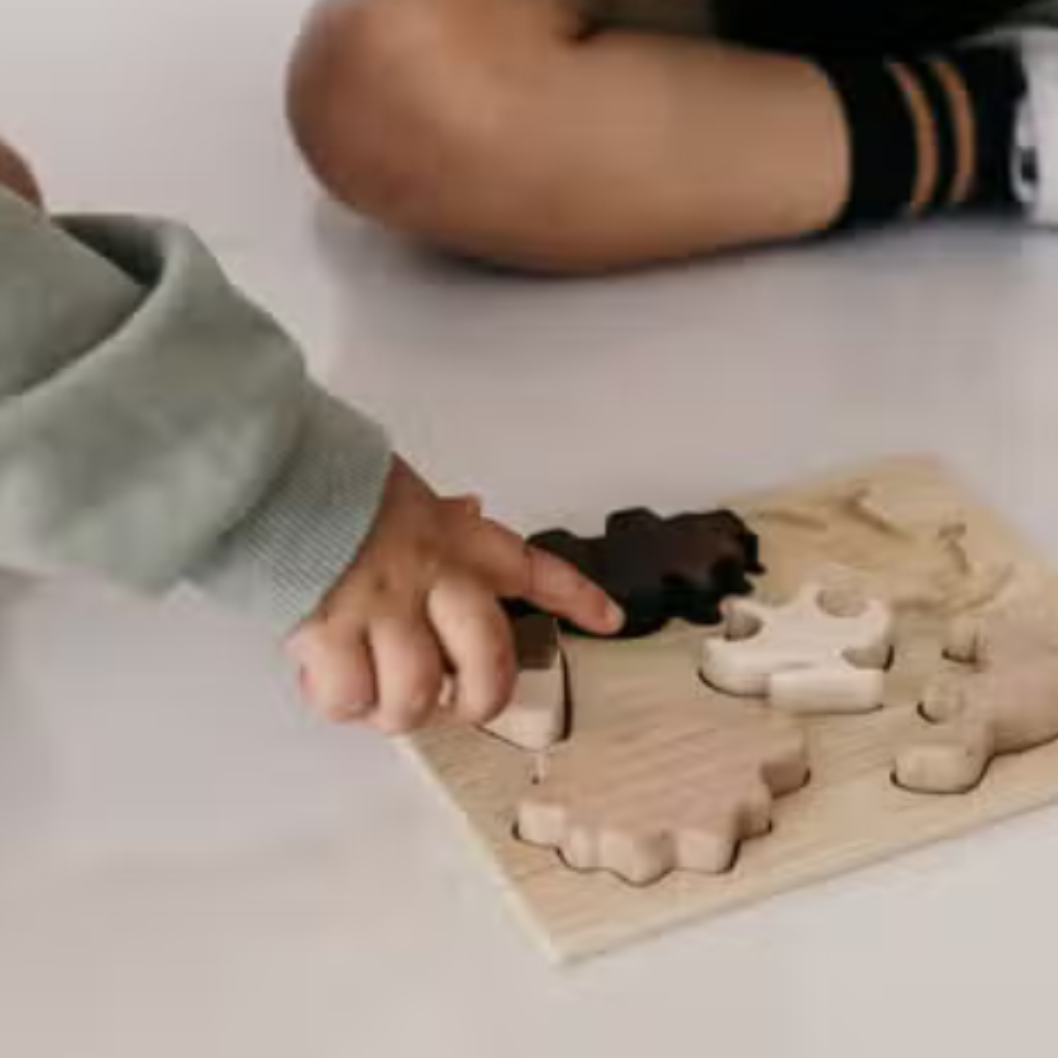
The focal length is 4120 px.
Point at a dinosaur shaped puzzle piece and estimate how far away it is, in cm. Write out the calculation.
Pixel: (663, 792)
Edges: (517, 824), (808, 761)
Span in pixels = sqrt((808 - 517)**2 + (824 - 761)**2) = 298 px
Real span ~ 10.8 cm
Distance from the camera = focal length * real span / span in pixels = 4120 * 10.8 / 298 = 149.3 cm
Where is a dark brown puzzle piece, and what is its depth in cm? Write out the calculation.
Pixel: (663, 565)
Edges: (531, 542), (761, 569)
Span in pixels = sqrt((761 - 531)**2 + (569 - 542)**2) = 232 px
Real span ~ 9.0 cm
Distance from the camera = focal length * real span / span in pixels = 4120 * 9.0 / 232 = 159.8 cm
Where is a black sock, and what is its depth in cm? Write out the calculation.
Pixel: (927, 133)
Edges: (849, 169), (1022, 85)
Span in pixels = sqrt((1022 - 849)**2 + (169 - 85)**2) = 192 px
Real span ~ 8.9 cm
Distance from the camera = focal length * real span / span in pixels = 4120 * 8.9 / 192 = 191.0 cm
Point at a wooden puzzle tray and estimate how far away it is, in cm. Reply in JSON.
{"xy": [845, 747], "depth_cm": 153.2}
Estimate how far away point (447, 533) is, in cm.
147.7
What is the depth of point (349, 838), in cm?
150.6
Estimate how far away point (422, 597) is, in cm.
145.4
